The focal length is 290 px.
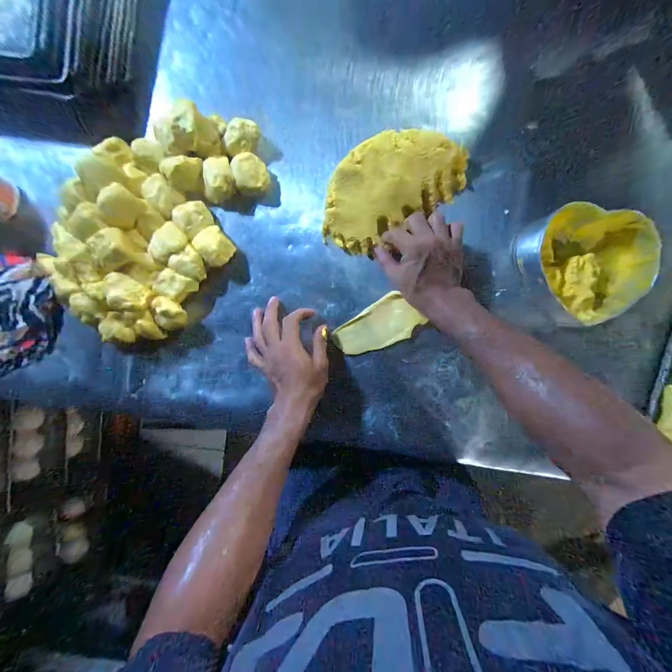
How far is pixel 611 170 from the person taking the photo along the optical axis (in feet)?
1.434

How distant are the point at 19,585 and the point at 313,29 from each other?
144.1 cm

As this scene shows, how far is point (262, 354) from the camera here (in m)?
0.412

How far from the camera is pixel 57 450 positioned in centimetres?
88.9

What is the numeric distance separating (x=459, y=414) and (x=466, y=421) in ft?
0.052

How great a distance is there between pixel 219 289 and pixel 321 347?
190 millimetres

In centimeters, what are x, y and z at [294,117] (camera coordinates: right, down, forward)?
(-6.5, -33.5, 44.1)

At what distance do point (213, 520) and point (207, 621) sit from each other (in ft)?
0.265

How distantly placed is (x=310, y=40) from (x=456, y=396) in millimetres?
583

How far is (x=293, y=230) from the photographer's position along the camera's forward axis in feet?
1.463

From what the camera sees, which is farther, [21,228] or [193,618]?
[21,228]

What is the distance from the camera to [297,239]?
446 millimetres

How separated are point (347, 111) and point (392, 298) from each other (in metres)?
0.289

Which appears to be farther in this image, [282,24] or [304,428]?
[282,24]

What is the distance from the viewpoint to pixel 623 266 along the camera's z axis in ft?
1.317

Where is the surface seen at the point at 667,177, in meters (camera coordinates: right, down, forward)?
(0.482, -0.231, 0.418)

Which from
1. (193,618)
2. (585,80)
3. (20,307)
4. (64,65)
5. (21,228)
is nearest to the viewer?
(193,618)

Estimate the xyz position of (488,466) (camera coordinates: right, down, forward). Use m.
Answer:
(0.233, 0.198, 0.438)

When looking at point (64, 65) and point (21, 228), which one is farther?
point (21, 228)

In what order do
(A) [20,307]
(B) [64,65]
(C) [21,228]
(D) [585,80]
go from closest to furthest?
(B) [64,65] → (D) [585,80] → (A) [20,307] → (C) [21,228]

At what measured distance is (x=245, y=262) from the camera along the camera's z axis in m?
0.448

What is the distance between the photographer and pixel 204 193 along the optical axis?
423mm

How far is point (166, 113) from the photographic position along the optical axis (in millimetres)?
409
